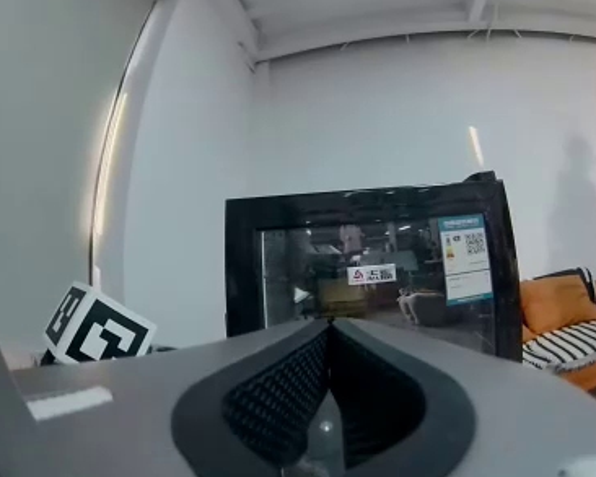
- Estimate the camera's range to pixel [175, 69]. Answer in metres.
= 1.078
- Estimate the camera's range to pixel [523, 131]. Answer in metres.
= 1.265
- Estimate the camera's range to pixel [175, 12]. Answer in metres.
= 0.981
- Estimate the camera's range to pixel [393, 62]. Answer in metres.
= 1.601
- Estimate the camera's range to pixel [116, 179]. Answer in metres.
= 0.940
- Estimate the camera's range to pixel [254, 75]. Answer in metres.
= 1.982
